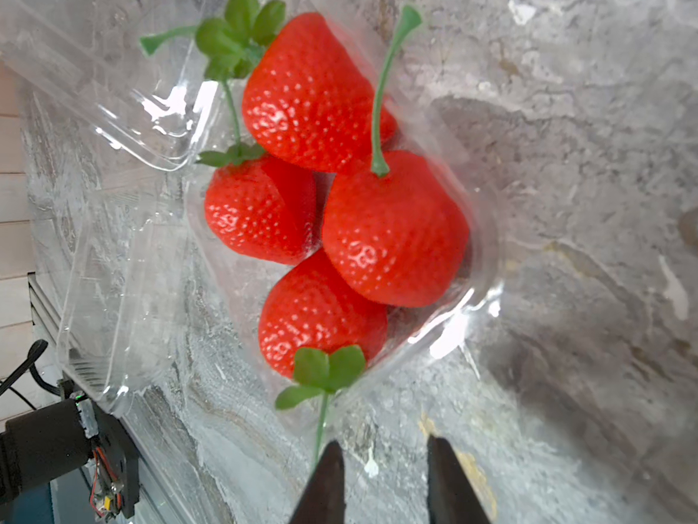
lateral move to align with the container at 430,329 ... 1.2 centimeters to the right
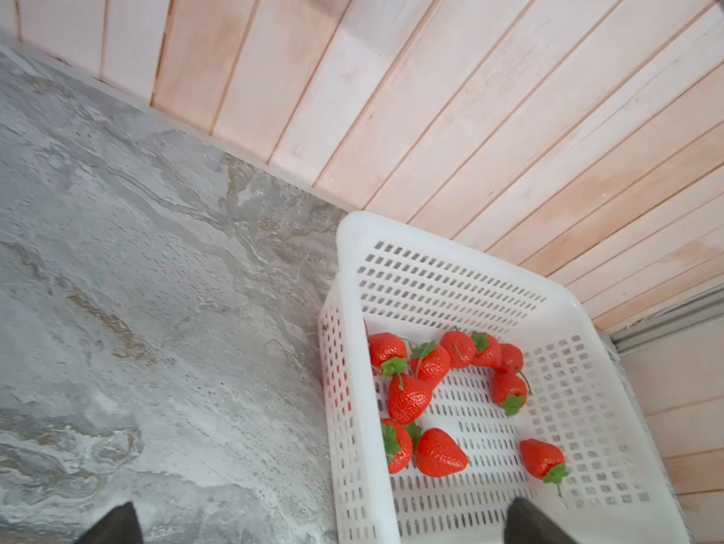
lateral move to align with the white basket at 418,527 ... 8.3 centimeters to the right
